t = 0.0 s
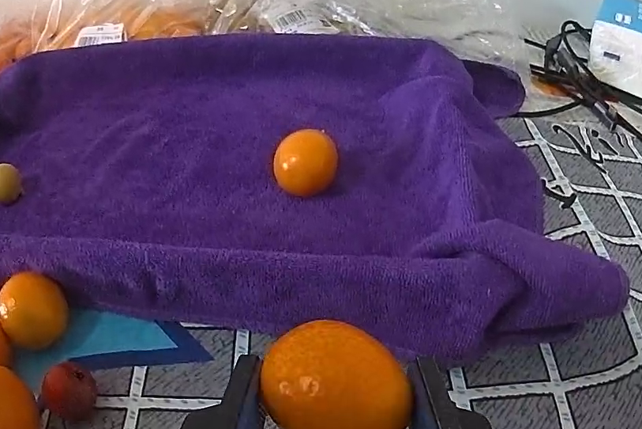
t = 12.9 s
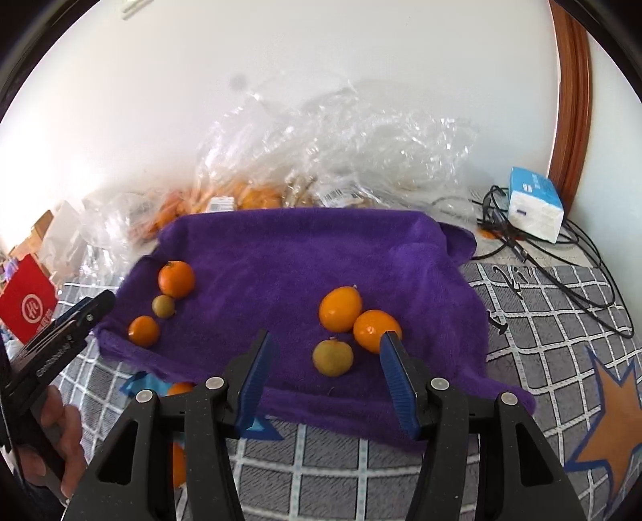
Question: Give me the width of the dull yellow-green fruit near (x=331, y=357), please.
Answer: 2.8 cm

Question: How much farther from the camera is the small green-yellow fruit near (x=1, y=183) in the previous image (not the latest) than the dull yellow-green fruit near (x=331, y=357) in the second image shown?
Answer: 7.7 cm

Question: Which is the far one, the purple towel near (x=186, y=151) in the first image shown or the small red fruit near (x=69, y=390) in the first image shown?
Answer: The purple towel

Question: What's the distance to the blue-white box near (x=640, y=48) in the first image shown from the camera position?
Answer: 31.9 cm

